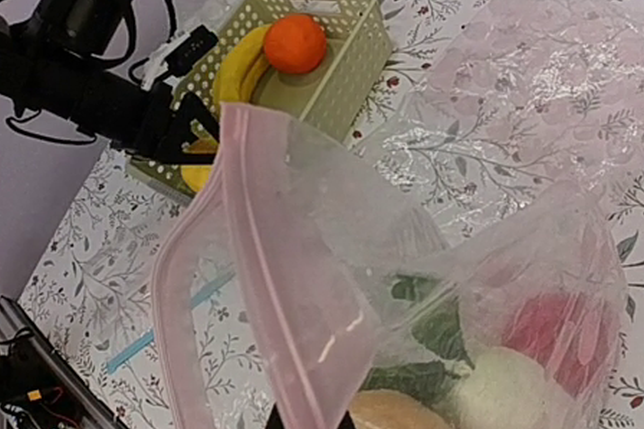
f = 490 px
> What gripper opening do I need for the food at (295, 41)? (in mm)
Roughly 74 millimetres.
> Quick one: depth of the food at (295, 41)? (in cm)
Roughly 56.5 centimetres.
